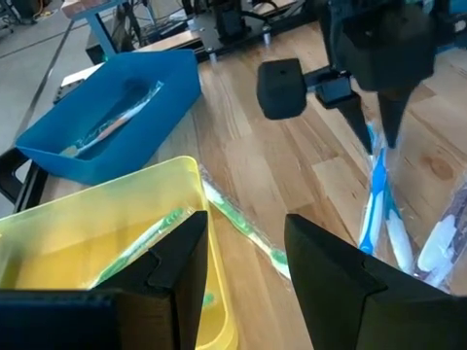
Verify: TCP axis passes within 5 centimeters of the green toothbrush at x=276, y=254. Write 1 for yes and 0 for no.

0

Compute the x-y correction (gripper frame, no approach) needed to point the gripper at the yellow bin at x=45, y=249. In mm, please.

Go 217 millimeters left and 151 millimeters down.

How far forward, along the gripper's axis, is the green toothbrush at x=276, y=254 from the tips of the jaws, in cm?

Approx. 13.7 centimeters.

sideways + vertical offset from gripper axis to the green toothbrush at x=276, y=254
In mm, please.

Go 40 millimeters right and 100 millimeters down.

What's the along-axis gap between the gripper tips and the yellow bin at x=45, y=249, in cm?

Something like 22.2 centimeters.

